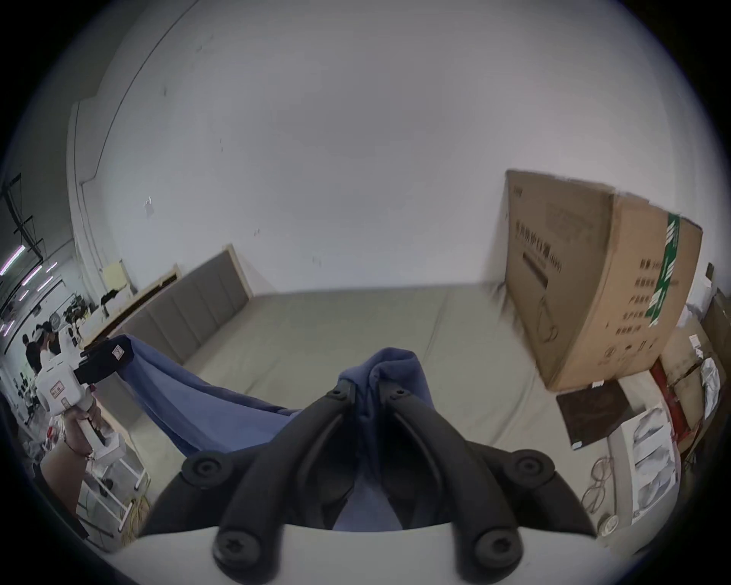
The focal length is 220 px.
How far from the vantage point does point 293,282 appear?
1.222m

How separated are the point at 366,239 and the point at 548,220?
0.743 meters

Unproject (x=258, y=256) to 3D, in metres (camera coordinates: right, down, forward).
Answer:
(-0.647, -0.222, 1.191)

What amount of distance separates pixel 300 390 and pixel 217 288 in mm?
879

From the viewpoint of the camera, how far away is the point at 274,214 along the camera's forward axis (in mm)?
1026

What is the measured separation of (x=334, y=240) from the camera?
1.021 m

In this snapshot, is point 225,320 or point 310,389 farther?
point 225,320

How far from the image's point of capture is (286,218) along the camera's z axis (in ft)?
3.349

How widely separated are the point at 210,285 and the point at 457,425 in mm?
1312

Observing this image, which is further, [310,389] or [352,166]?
[352,166]

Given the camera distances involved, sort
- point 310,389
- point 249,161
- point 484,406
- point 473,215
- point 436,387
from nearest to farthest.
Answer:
point 484,406 → point 436,387 → point 310,389 → point 473,215 → point 249,161

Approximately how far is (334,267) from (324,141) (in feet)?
2.022

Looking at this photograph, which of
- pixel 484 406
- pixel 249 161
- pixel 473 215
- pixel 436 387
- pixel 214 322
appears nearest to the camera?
pixel 484 406

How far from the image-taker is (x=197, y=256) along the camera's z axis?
4.433 ft

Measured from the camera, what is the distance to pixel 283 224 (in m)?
1.041

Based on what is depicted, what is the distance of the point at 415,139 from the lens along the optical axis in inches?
27.54

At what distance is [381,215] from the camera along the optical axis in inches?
35.52

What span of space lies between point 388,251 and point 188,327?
110.2 cm

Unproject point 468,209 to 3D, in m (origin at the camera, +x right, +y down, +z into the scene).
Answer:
(0.429, -0.347, 0.789)

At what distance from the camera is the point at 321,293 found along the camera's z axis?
1158 millimetres

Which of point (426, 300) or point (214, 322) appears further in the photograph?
point (214, 322)

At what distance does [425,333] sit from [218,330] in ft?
3.588

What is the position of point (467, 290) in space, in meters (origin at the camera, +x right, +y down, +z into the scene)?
(0.458, -0.012, 0.901)
